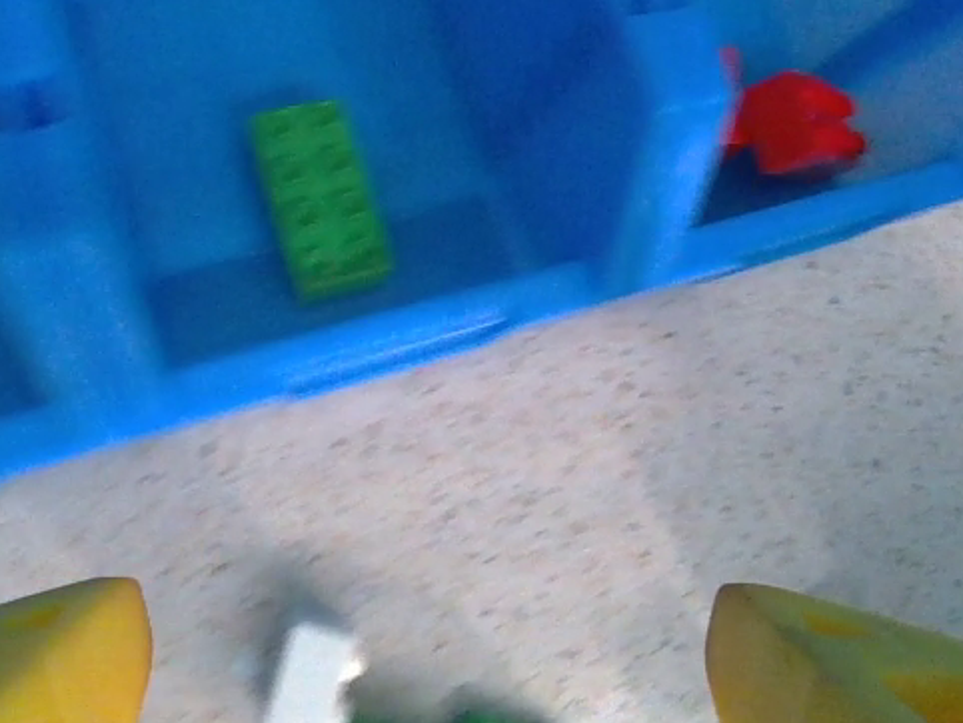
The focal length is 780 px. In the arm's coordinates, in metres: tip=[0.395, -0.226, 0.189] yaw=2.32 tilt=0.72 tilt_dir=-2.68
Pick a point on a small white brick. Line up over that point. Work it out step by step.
Small white brick: pixel (308, 682)
Spot straight below the gripper: (302, 548)
Offset right in the image ≈ 0.001 m
Offset up in the image ≈ -0.036 m
Image right, in the arm's axes = (cos(yaw), sin(yaw)) = (cos(2.32), sin(2.32)) = (-0.681, 0.732)
Image up, in the arm's axes = (-sin(yaw), cos(yaw)) = (-0.732, -0.681)
Move = offset right × image right + offset up × image up = 0.001 × (-0.681, 0.732) + (-0.036) × (-0.732, -0.681) = (0.026, 0.025) m
New position = tip + move = (0.395, -0.226) + (0.026, 0.025) = (0.421, -0.201) m
Distance to move = √(0.026² + 0.025²) = 0.036 m
Lined up before the move (within 0.02 m)? 0.036 ≥ 0.02, so no
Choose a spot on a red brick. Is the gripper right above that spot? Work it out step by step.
Red brick: pixel (794, 124)
Spot straight below the gripper: (302, 548)
Offset right in the image ≈ 0.162 m
Offset up in the image ≈ 0.145 m
Image right, in the arm's axes = (cos(yaw), sin(yaw)) = (cos(2.32), sin(2.32)) = (-0.681, 0.732)
Image up, in the arm's axes = (-sin(yaw), cos(yaw)) = (-0.732, -0.681)
Move = offset right × image right + offset up × image up = 0.162 × (-0.681, 0.732) + 0.145 × (-0.732, -0.681) = (-0.216, 0.020) m
New position = tip + move = (0.395, -0.226) + (-0.216, 0.020) = (0.179, -0.206) m
Distance to move = √((-0.216)² + 0.020²) = 0.217 m
Lined up (within 0.02 m)? 0.217 ≥ 0.02, so no
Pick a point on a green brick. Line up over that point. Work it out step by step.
Green brick: pixel (314, 196)
Spot straight below the gripper: (302, 548)
Offset right in the image ≈ -0.002 m
Offset up in the image ≈ 0.114 m
Image right, in the arm's axes = (cos(yaw), sin(yaw)) = (cos(2.32), sin(2.32)) = (-0.681, 0.732)
Image up, in the arm's axes = (-sin(yaw), cos(yaw)) = (-0.732, -0.681)
Move = offset right × image right + offset up × image up = -0.002 × (-0.681, 0.732) + 0.114 × (-0.732, -0.681) = (-0.082, -0.079) m
New position = tip + move = (0.395, -0.226) + (-0.082, -0.079) = (0.313, -0.305) m
Distance to move = √((-0.082)² + (-0.079)²) = 0.114 m
Lined up before the move (within 0.02 m)? 0.114 ≥ 0.02, so no
